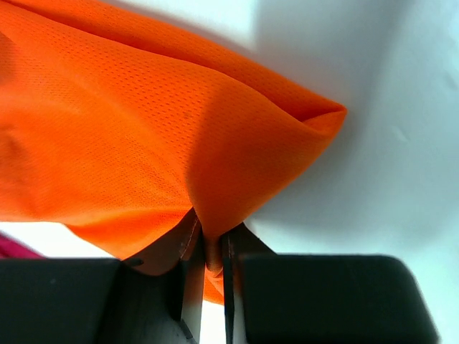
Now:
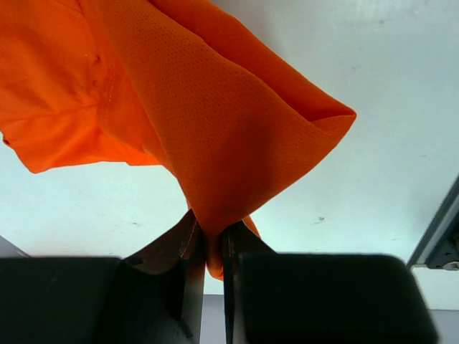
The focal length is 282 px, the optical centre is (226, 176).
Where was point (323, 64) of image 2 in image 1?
[329, 243]
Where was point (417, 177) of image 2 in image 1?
out of view
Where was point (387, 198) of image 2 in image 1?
out of view
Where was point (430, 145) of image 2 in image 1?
out of view
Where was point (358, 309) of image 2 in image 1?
on the gripper
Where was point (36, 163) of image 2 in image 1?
out of view
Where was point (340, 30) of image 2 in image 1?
[374, 224]
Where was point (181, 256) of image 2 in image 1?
on the gripper
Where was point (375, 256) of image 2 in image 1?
on the gripper
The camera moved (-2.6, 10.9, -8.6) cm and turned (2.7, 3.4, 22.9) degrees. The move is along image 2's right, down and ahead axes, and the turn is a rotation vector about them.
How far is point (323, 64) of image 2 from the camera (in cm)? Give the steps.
Same point in image 1: (329, 243)
Lens distortion: small
With the camera's turn undone = (329, 243) rotated by (-2.7, -3.4, -22.9) degrees = (332, 213)
Shift in y = 213 - 64 = 149 px
Pixels from centre = 213 - 176 = 37 px
Depth = (focal length × move down - pixels from centre × move ahead) / shift = (282 × 10.9 - 37 × (-8.6)) / 149 = (3073.8 - (-318.2)) / 149 = 3392 / 149 = 22.8 cm
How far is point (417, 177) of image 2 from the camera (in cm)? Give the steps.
Same point in image 1: out of view, so can't triangulate
Estimated depth ≈ 30.4 cm
